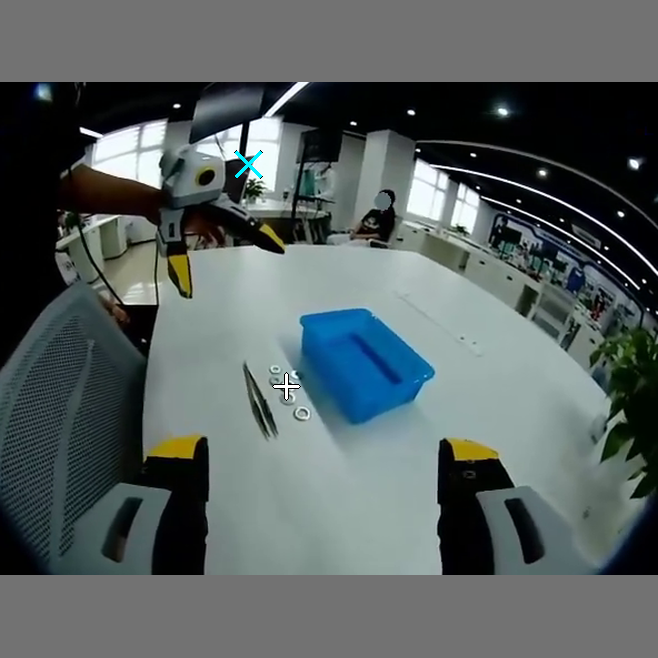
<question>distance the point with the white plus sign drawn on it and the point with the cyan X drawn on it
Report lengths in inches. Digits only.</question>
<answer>34.7</answer>
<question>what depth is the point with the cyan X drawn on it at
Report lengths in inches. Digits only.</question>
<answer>28.4</answer>
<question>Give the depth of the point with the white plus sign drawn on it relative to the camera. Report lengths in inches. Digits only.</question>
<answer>11.4</answer>
